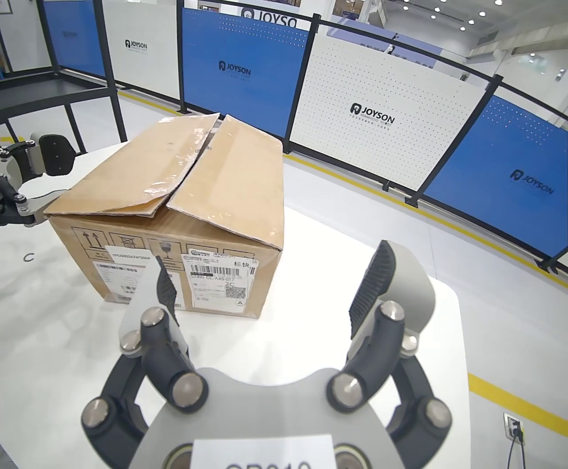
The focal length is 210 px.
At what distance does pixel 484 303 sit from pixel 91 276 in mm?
2031

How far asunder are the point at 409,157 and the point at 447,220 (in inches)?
28.41

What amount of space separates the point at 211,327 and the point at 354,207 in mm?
1769

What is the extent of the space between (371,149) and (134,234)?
2358 millimetres

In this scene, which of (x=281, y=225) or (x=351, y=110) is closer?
(x=281, y=225)

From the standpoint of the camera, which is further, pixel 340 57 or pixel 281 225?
pixel 340 57

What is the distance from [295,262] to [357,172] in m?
2.17

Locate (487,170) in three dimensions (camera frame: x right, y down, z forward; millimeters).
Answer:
(1890, -626, 1771)

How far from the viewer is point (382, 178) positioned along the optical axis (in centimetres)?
222.1

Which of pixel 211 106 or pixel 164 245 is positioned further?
pixel 211 106

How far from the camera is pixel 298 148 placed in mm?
2398

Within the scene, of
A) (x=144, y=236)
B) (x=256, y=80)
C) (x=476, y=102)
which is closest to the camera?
(x=144, y=236)

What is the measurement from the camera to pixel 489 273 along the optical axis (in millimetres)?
1605

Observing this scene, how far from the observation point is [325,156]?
7.644ft

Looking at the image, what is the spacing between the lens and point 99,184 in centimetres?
23.4

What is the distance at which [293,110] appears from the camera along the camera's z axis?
2.19 m

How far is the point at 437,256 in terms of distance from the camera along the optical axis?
63.91 inches

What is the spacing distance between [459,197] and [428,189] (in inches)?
11.46

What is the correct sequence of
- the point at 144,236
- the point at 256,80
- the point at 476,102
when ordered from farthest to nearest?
the point at 256,80 → the point at 476,102 → the point at 144,236

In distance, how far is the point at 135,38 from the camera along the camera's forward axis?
92.07 inches

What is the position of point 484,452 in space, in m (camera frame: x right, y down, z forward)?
(0.915, 0.916, 0.816)

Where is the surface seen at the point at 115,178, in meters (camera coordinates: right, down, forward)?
(-0.185, -0.071, 0.243)

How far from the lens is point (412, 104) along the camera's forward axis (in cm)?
174.4
